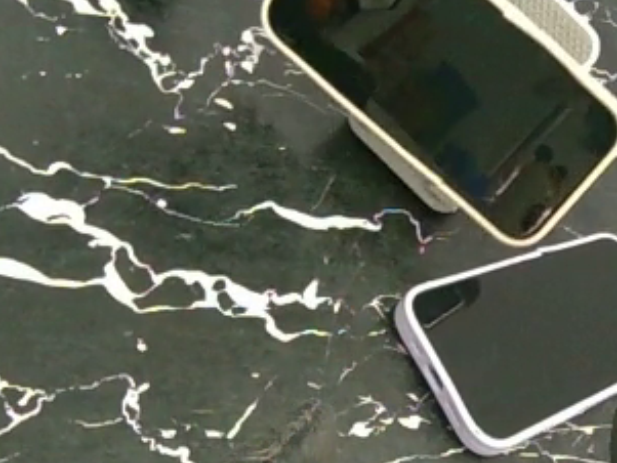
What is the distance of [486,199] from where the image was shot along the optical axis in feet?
1.198

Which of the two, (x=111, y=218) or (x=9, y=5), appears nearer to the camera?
(x=111, y=218)

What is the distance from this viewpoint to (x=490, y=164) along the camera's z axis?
0.362m

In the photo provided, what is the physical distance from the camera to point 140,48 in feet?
1.291

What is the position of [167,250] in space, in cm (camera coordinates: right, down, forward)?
(-4.9, 0.8, 34.2)

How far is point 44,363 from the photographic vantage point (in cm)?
30.1

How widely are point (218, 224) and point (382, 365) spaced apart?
0.083m

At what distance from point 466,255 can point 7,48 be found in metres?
0.198

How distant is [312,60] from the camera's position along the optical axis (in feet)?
1.266

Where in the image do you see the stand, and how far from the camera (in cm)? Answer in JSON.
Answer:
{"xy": [542, 3], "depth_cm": 36.3}

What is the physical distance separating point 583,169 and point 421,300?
0.084 m

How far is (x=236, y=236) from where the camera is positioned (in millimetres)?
357

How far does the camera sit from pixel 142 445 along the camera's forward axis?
0.973 ft

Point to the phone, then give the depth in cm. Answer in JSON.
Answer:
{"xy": [443, 91], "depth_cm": 36.4}

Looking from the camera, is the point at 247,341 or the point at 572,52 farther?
the point at 572,52

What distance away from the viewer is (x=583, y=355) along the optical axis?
0.379 m

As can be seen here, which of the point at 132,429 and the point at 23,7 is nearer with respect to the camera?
the point at 132,429

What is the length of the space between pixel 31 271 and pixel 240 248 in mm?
74

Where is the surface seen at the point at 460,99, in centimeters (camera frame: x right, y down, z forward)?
(6.2, -5.4, 36.2)
